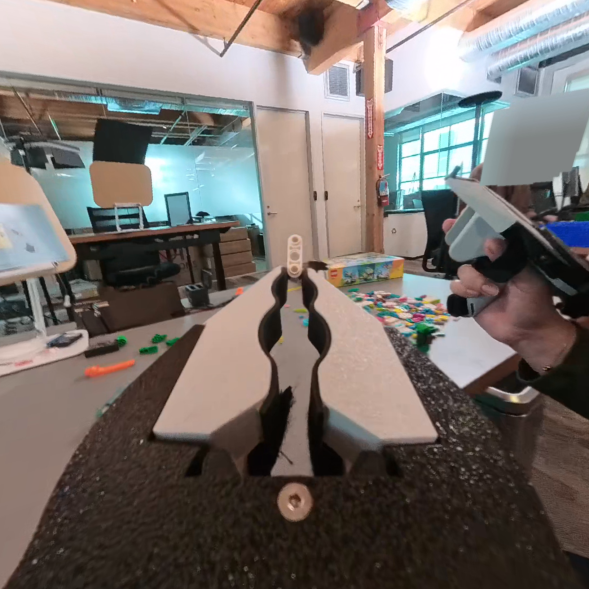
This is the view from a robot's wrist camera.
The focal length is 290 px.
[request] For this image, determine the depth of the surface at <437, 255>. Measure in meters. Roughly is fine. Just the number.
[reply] 2.32
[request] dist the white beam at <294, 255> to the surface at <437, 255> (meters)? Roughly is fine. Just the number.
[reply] 2.47
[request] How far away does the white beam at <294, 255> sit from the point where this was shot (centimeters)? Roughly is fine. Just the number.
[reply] 14
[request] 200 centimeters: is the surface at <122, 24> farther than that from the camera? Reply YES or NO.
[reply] YES.
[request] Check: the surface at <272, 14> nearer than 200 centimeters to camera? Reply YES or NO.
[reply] NO.
